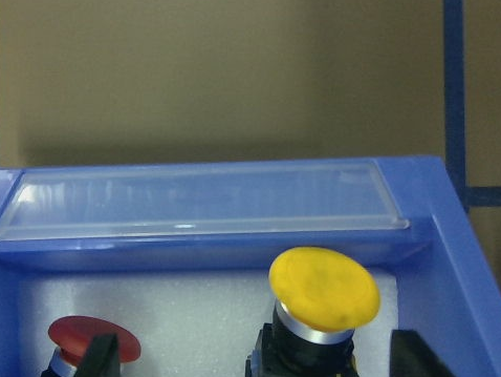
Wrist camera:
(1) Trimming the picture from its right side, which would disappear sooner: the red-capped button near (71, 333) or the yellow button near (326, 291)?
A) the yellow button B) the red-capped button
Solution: A)
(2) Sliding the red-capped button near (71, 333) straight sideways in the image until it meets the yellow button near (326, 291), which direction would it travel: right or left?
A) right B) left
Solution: A)
